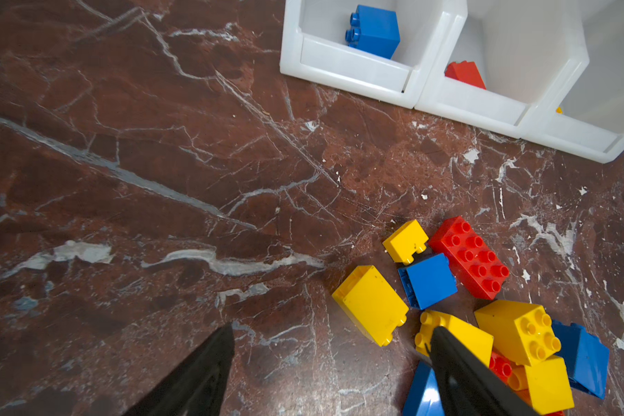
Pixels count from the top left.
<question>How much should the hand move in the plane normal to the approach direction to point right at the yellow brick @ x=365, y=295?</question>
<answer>To center the yellow brick @ x=365, y=295 on the tool axis, the gripper moves 25 mm to the right and 35 mm down.</answer>
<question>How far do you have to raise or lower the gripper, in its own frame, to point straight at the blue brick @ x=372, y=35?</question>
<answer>The TCP, moving up or down in the end effector's frame to center on the blue brick @ x=372, y=35, needs to go 121 mm up.</answer>
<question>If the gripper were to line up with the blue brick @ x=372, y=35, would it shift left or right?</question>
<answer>right</answer>
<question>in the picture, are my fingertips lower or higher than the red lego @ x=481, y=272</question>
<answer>The fingertips are lower in the picture.</answer>
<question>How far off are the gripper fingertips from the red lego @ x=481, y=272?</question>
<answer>Distance is 167 mm.</answer>
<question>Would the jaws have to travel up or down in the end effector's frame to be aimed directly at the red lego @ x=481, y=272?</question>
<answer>For pointing at the red lego @ x=481, y=272, the required vertical shift in the gripper's frame is down.</answer>
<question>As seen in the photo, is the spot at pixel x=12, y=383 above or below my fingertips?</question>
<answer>The spot at pixel x=12, y=383 appears below the fingertips in the photo.</answer>
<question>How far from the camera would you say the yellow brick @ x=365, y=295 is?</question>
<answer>The camera is 160 mm from the yellow brick @ x=365, y=295.</answer>
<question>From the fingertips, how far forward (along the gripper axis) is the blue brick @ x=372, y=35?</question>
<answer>188 mm.</answer>
